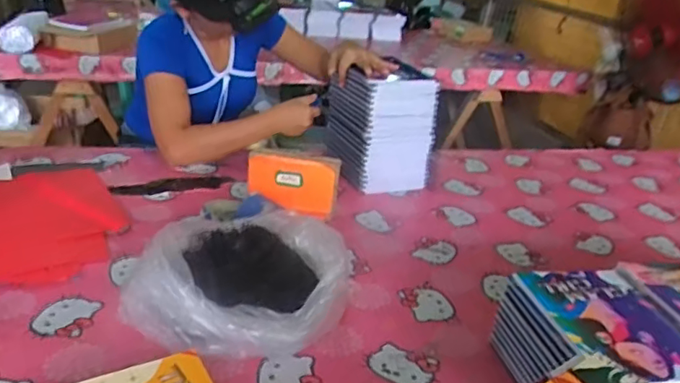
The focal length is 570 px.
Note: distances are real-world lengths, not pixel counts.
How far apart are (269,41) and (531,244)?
0.83 meters

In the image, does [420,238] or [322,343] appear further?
[420,238]

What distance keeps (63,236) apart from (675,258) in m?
1.13

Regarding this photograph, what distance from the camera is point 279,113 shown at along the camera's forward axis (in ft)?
4.05

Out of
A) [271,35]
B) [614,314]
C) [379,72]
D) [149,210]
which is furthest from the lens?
[271,35]

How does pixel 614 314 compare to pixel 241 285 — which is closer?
pixel 614 314

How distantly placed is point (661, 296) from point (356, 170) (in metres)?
0.62

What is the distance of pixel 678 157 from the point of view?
1601mm

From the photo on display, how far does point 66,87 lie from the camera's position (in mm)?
2152

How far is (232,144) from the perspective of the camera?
1225 mm

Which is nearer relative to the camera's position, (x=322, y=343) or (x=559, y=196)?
(x=322, y=343)

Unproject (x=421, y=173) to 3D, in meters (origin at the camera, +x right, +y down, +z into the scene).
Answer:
(0.172, -0.039, 1.209)

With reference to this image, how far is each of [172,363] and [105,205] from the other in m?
0.49

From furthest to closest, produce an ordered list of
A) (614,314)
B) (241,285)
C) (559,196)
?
(559,196), (241,285), (614,314)

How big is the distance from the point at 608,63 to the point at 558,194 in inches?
59.80

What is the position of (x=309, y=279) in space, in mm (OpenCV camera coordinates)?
(-41, 118, 771)

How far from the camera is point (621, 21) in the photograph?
223.1 centimetres

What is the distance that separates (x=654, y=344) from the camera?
64.0 cm

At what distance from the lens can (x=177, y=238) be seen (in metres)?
0.77

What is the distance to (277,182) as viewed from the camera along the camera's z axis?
1044mm

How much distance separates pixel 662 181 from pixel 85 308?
4.544 feet

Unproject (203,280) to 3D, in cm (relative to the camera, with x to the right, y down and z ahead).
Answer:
(-17.4, 11.3, 72.9)

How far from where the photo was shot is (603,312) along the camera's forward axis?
0.67 metres
